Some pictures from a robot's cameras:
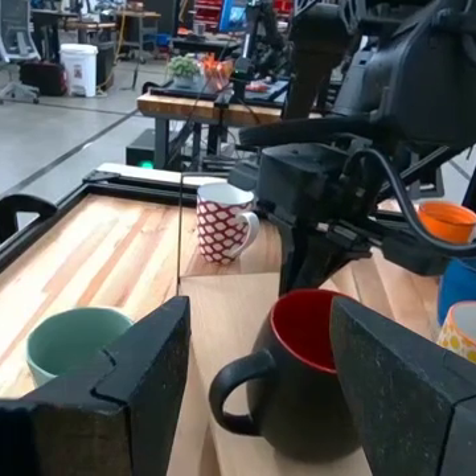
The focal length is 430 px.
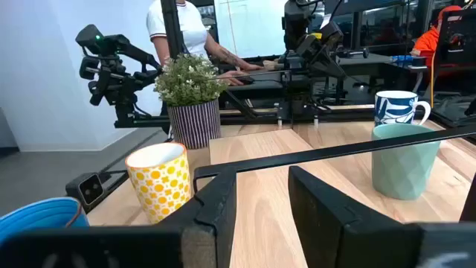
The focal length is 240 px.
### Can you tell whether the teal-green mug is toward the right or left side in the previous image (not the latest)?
Left.

